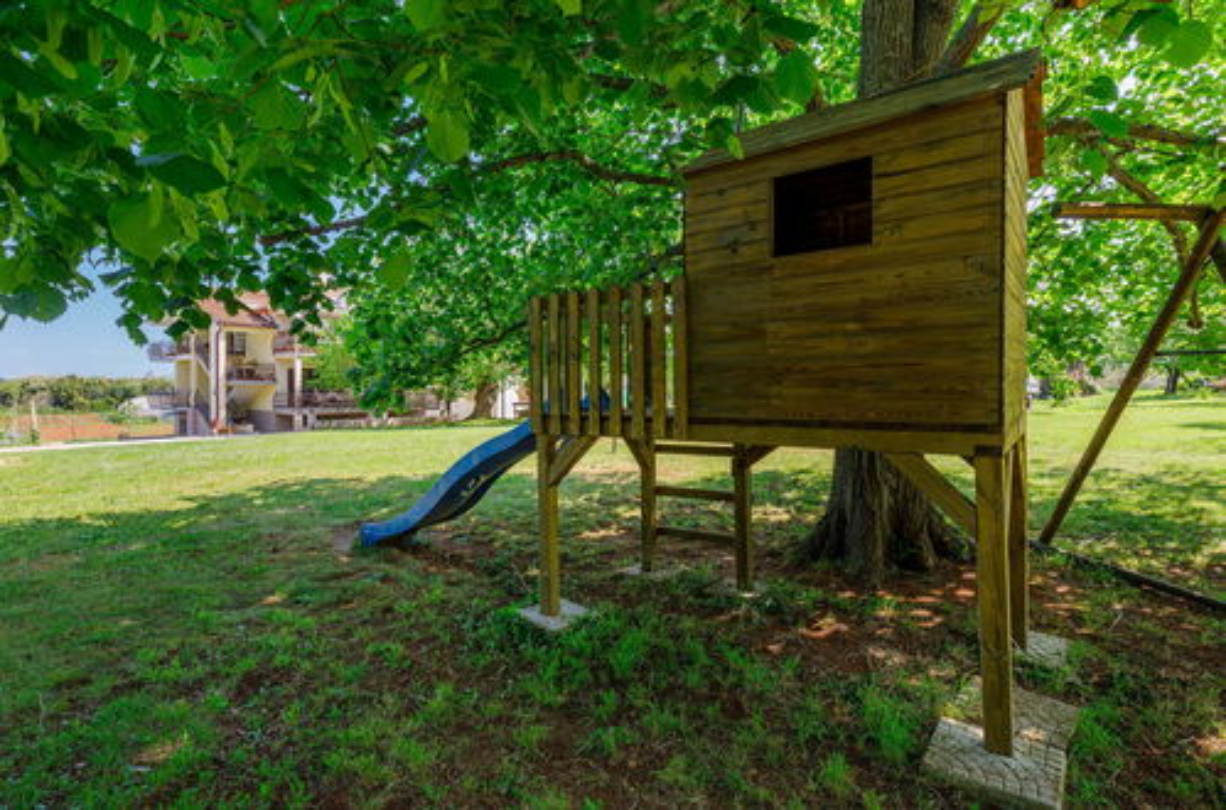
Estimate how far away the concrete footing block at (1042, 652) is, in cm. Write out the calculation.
Edges: (1016, 650), (1067, 662)
Actual span ≈ 33.4 cm
Span in pixels = √((1067 - 1016)² + (662 - 650)²) = 52 px
Focal length ≈ 600 px
Distance = focal length × actual span / span in pixels = 600 × 33.4 / 52 = 385.4 cm
